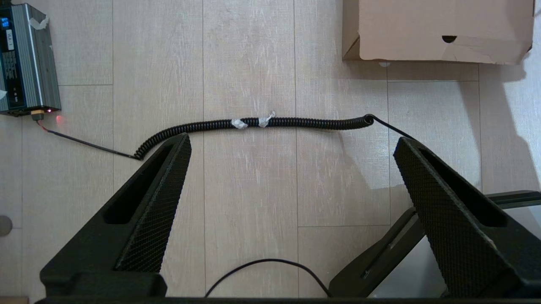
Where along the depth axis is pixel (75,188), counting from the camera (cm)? 63.4 cm
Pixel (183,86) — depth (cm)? 63.4 cm
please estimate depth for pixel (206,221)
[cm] 62.5 cm
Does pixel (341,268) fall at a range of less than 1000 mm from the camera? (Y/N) Y
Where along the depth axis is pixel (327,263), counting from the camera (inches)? 24.4 in
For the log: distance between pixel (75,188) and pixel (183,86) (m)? 0.347 m
